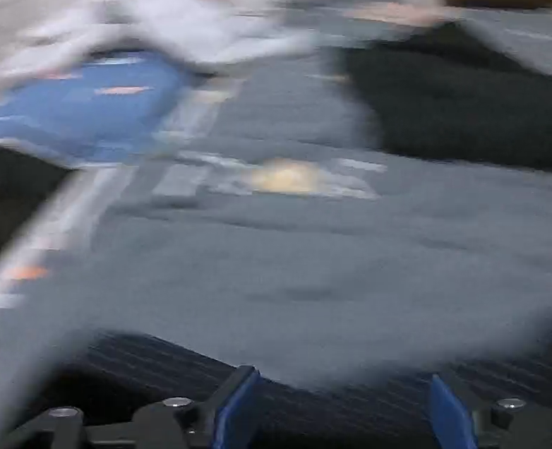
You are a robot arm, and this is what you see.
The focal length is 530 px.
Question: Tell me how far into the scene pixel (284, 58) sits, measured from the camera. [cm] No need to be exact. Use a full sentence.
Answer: The camera sees pixel (284, 58) at a depth of 97 centimetres.

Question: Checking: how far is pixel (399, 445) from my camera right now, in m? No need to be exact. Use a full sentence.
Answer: In camera coordinates, pixel (399, 445) has a depth of 0.26 metres.

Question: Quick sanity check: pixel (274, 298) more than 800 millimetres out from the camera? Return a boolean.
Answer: false

